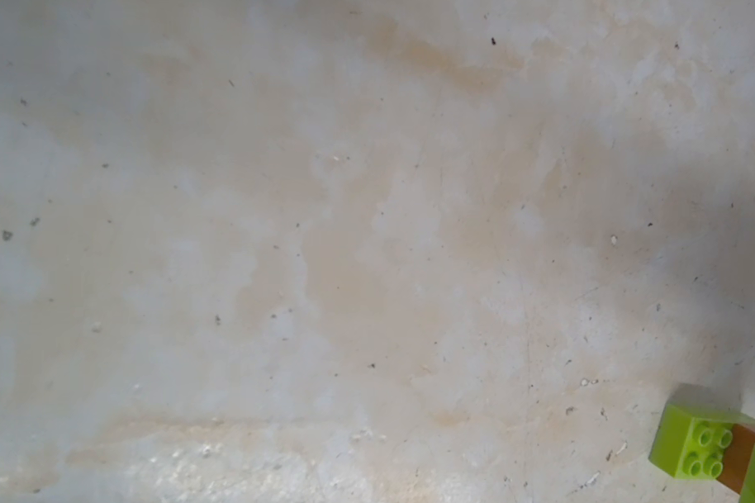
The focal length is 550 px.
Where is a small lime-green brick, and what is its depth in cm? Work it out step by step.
Position in the image: (696, 430)
Endpoints: (655, 436), (724, 449)
Apparent span = sqrt((724 - 655)^2 + (449 - 436)^2) = 70 px
Physical span: about 3.6 cm
Depth = focal length * physical span / apparent span = 550 * 3.6 / 70 = 28.3 cm
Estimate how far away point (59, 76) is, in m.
0.154
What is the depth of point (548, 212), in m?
0.233
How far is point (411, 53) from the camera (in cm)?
19.3
